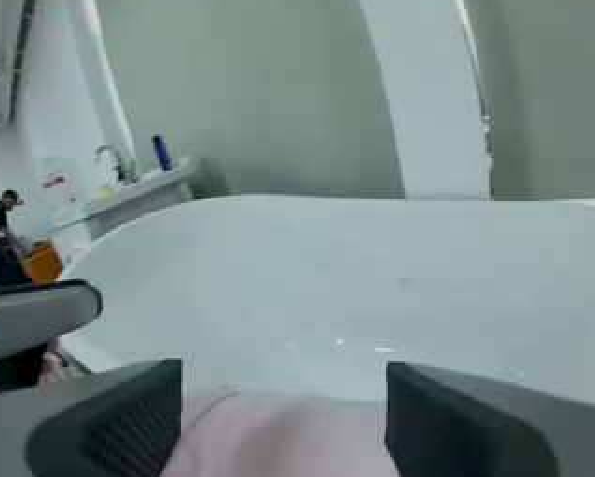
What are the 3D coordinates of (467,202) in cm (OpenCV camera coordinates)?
(41.6, -8.5, 63.2)

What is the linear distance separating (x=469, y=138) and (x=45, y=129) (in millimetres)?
3369

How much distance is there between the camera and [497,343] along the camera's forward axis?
0.622 m

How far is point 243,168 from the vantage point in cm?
117.6

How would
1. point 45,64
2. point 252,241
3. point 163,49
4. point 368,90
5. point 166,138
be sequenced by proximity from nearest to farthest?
point 368,90
point 252,241
point 163,49
point 166,138
point 45,64

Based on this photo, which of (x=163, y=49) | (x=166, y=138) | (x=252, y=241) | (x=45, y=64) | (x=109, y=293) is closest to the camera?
(x=109, y=293)

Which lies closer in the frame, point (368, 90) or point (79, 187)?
point (368, 90)

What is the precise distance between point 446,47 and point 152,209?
3.532ft

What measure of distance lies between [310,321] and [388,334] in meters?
0.254

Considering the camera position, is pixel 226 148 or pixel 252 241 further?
pixel 226 148

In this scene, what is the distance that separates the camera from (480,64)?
0.602 meters

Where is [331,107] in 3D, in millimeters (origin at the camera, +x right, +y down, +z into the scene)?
(114, -428, 860)

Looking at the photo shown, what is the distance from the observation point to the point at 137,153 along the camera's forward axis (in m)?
1.584

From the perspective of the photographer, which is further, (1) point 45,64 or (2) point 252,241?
(1) point 45,64

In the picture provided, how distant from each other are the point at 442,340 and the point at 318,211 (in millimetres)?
504

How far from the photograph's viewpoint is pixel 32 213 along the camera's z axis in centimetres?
349.2

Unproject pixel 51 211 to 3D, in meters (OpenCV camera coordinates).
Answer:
(-2.158, -0.221, 1.938)

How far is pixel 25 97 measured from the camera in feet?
7.204

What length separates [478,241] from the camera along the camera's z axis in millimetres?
624

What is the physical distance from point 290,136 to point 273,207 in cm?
29.3

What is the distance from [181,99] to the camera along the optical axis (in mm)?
1182

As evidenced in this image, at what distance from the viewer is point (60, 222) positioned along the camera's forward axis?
0.928 meters

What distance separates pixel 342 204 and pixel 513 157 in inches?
20.16
